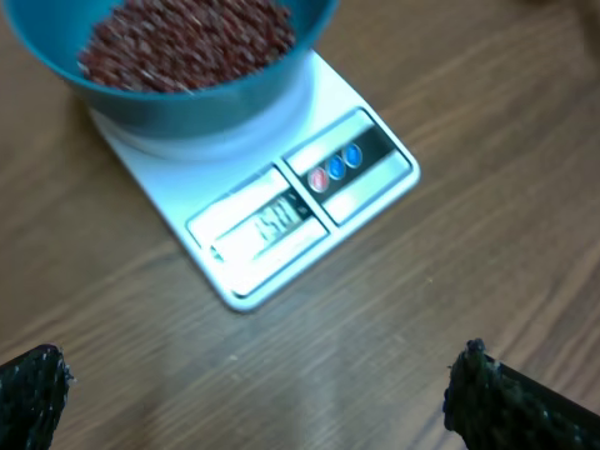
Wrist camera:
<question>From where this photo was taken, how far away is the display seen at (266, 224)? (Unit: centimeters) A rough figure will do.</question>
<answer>approximately 24 cm</answer>
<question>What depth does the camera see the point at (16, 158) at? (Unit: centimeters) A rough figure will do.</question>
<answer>approximately 26 cm</answer>
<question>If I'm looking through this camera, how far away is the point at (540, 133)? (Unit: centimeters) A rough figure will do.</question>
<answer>approximately 31 cm</answer>
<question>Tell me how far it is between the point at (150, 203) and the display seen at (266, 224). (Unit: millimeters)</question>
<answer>approximately 80 mm</answer>
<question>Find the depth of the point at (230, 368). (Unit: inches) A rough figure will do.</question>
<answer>approximately 9 in</answer>
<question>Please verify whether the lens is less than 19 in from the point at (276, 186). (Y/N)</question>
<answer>Y</answer>
